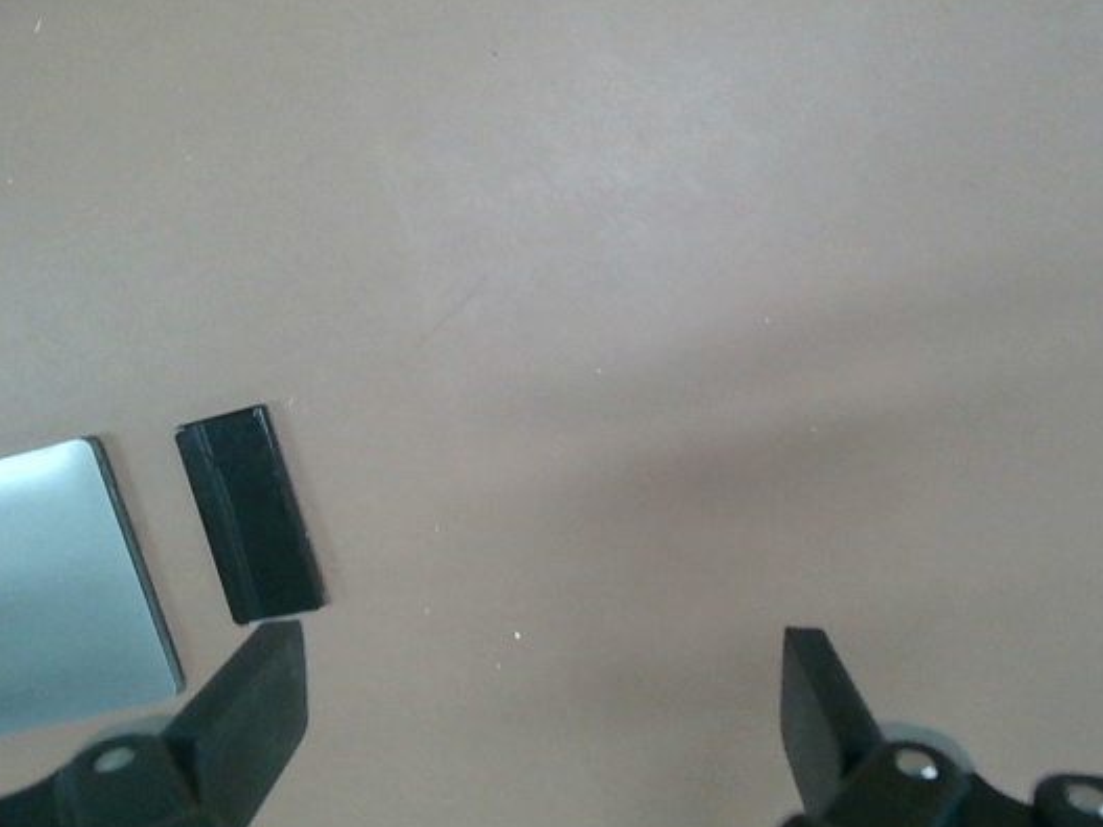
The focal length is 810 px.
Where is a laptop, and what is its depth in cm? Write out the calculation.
Location: (49, 631)
Edges: (3, 459), (59, 721)
Span in pixels = sqrt((59 - 3)^2 + (721 - 459)^2) = 268 px
True span: about 21.3 cm
Distance from the camera = focal length * true span / span in pixels = 810 * 21.3 / 268 = 64.4 cm
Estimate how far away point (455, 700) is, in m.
0.602
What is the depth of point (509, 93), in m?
0.534
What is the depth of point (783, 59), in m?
0.513
